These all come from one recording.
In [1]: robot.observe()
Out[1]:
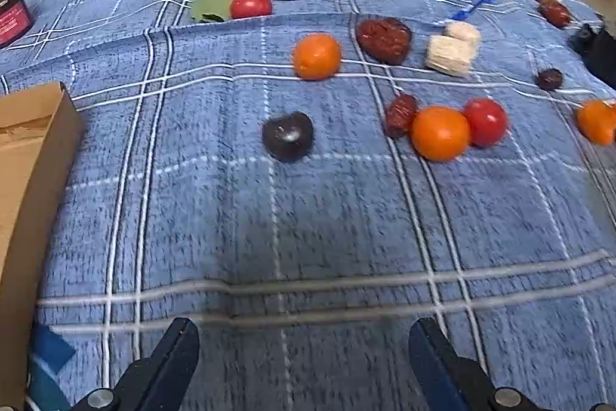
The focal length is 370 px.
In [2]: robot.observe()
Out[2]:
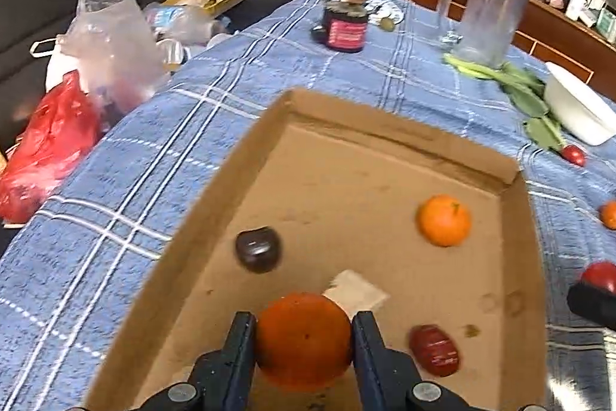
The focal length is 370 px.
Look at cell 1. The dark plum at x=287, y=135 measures 2.7 centimeters across.
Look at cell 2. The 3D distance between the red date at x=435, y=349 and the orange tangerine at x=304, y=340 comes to 10.3 centimeters.
